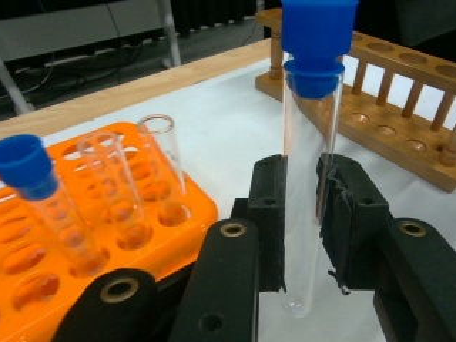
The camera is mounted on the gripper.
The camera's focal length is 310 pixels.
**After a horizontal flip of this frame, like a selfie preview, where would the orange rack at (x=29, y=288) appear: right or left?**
right

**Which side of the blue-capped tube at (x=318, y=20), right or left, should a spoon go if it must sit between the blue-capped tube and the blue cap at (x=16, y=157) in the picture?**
left

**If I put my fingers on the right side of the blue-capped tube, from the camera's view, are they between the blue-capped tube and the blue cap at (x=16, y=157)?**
no

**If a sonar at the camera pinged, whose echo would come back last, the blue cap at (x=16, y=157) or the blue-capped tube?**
the blue cap

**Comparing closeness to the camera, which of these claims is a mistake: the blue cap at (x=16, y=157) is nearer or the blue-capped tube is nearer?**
the blue cap is nearer

